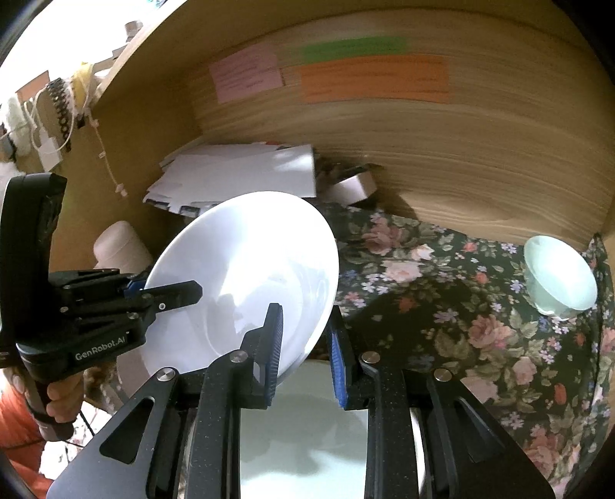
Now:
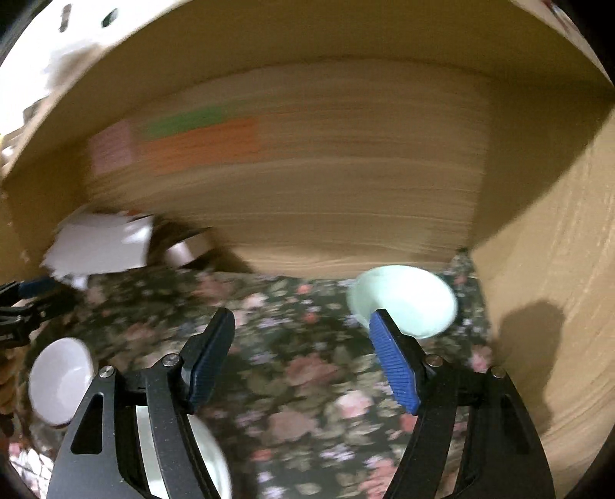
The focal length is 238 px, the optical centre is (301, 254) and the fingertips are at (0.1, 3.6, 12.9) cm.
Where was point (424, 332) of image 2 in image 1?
[572, 307]
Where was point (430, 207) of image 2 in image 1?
[581, 186]
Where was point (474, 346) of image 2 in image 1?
[605, 327]
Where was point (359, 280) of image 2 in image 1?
[524, 247]
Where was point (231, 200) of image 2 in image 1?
[408, 138]
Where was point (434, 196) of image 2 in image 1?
[585, 176]
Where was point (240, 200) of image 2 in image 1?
[417, 139]
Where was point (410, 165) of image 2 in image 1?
[569, 140]
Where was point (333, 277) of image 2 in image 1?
[494, 238]
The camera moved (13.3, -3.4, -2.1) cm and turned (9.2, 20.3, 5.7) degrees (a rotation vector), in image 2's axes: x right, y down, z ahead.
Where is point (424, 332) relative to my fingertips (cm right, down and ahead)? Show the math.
In image 1: (572, 307)
Lens distortion: too large to triangulate
Estimated depth ≈ 27.6 cm
Right of the camera ≈ 16.6 cm
Down from the camera ≈ 10.6 cm
From the fingertips = (right, down, depth) − fingertips = (16.6, 10.6, 27.6) − (0.1, 3.6, 12.9) = (16.5, 7.0, 14.7) cm
Between the fingers? no
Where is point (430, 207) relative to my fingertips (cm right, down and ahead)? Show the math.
In image 1: (581, 186)
Lens distortion: too large to triangulate
Estimated depth ≈ 29.6 cm
Right of the camera ≈ 18.3 cm
Down from the camera ≈ -6.6 cm
From the fingertips = (right, down, depth) − fingertips = (18.3, -6.6, 29.6) − (0.1, 3.6, 12.9) = (18.2, -10.2, 16.7) cm
Between the fingers? no
